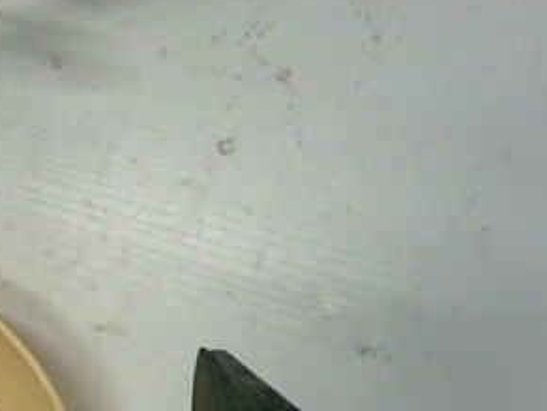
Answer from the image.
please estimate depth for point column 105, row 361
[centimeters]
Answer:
I'd estimate 29.6 cm.
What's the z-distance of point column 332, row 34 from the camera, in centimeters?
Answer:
Depth: 31.7 cm.
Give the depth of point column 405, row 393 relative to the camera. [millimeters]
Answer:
Depth: 287 mm.
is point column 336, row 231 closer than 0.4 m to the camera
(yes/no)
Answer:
Yes
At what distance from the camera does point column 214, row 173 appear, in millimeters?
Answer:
It's 309 mm away.
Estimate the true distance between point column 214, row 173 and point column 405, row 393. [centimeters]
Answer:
The distance is about 10.2 cm.
